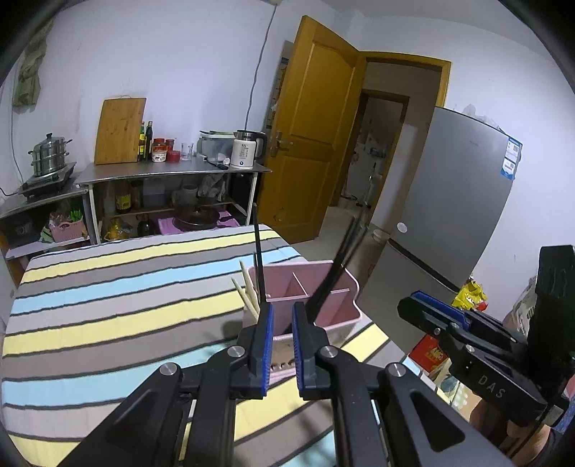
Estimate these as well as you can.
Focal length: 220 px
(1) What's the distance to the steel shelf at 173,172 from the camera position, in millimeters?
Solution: Approximately 999 millimeters
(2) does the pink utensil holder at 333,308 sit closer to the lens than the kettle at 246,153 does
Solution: Yes
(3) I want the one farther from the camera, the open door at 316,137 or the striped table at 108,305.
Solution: The open door
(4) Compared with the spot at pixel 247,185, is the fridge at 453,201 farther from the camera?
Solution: No
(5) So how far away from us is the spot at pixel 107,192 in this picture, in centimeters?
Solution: Approximately 101.4 centimeters
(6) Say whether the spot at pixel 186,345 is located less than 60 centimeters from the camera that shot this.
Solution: Yes
